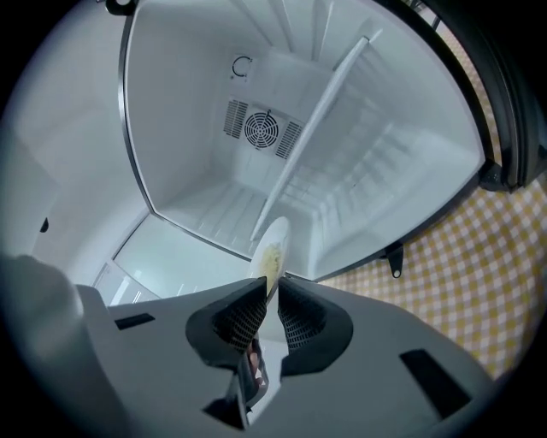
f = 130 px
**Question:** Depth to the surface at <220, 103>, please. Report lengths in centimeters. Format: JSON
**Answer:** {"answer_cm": 23.5}

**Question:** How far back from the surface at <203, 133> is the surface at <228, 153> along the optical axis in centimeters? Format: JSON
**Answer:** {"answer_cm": 6.7}

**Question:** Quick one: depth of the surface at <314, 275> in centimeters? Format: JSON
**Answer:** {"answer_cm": 28.1}

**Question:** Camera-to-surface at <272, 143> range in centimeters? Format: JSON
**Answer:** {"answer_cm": 28.3}

